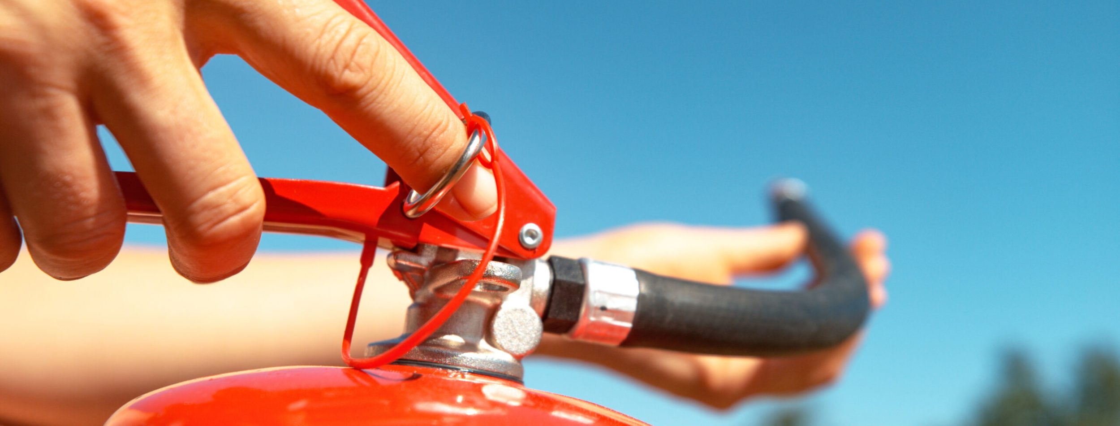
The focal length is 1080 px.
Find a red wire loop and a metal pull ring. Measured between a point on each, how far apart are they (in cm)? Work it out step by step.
Red wire loop: pixel (454, 299), depth ≈ 24.4 cm
Metal pull ring: pixel (445, 182), depth ≈ 24.0 cm
Difference in the image plane ≈ 2.7 cm
Depth difference = 24.4 − 24.0 = 0.4 cm
Distance = √(difference in the image plane² + depth difference²) = √(2.7² + 0.4²) = 2.7 cm
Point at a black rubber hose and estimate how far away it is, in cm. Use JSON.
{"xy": [757, 308], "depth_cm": 32.2}
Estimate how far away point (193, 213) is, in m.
0.224
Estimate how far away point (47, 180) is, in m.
0.215
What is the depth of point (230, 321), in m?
0.458
